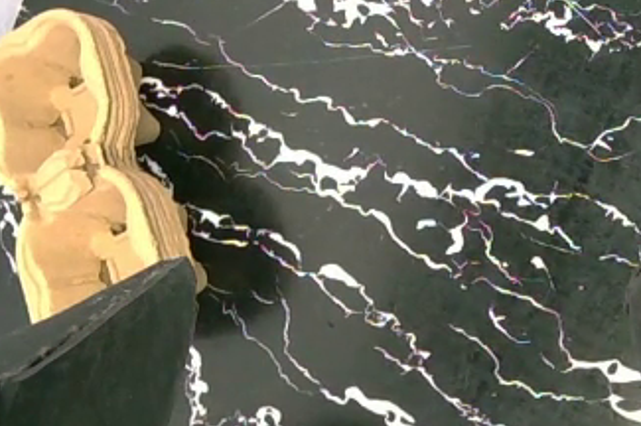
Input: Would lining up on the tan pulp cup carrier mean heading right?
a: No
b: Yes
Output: a
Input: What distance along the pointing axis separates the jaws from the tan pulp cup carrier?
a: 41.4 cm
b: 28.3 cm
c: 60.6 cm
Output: b
